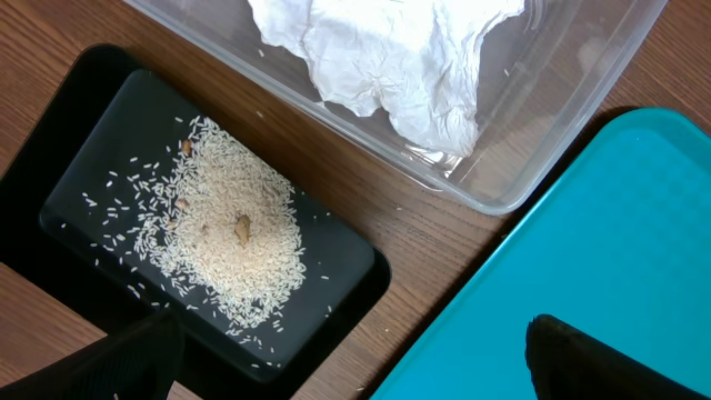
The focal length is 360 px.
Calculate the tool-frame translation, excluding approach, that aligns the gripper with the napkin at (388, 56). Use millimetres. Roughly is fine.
right 23, up 52

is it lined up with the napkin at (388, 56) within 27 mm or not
No.

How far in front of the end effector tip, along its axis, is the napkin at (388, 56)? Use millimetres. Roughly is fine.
217

